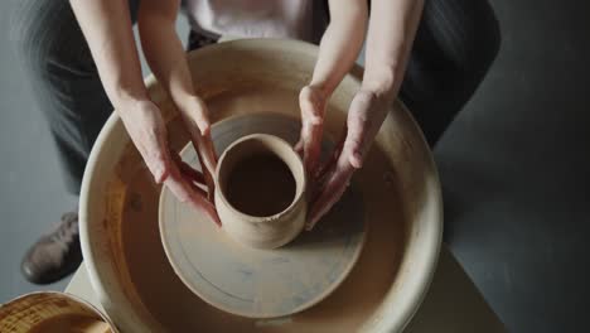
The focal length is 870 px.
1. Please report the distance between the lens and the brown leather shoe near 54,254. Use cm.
approx. 169.7 centimetres
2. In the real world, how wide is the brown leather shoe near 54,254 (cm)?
approx. 9.2 centimetres
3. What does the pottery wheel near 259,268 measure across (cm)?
approx. 26.3 centimetres
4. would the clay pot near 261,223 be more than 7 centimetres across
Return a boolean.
true
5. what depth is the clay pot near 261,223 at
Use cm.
approx. 103.6 centimetres
